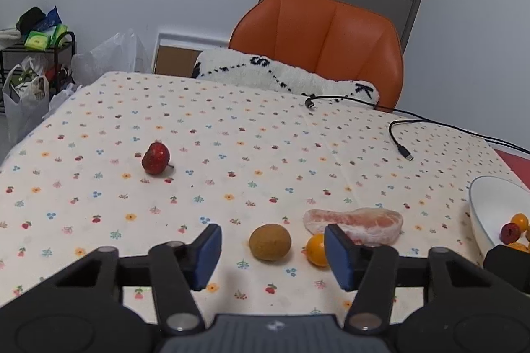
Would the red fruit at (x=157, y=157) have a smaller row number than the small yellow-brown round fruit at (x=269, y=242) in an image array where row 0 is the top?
Yes
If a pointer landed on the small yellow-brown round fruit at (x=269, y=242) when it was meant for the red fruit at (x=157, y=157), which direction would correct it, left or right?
Left
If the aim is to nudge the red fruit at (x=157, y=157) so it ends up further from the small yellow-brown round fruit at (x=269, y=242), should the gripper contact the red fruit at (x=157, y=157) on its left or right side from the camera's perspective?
Right
